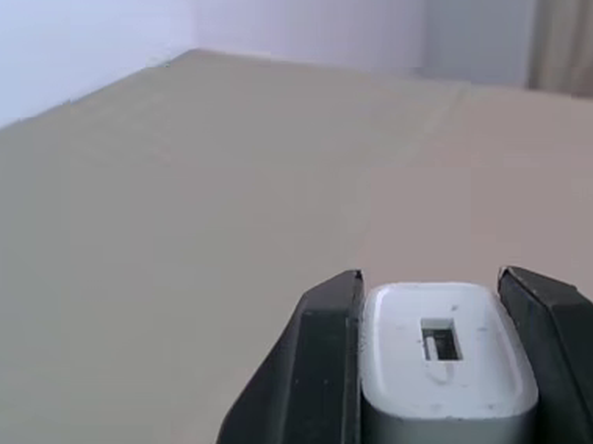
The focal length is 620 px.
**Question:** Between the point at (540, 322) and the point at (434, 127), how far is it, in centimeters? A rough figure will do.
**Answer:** 59 centimeters.

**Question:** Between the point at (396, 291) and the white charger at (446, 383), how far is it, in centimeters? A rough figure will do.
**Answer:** 2 centimeters.

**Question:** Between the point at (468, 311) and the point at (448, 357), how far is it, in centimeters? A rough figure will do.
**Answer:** 1 centimeter.

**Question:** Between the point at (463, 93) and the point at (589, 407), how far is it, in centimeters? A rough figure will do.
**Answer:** 73 centimeters.

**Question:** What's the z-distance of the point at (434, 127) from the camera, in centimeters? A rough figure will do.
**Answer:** 64 centimeters.

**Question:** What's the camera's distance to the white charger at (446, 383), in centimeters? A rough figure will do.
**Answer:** 7 centimeters.

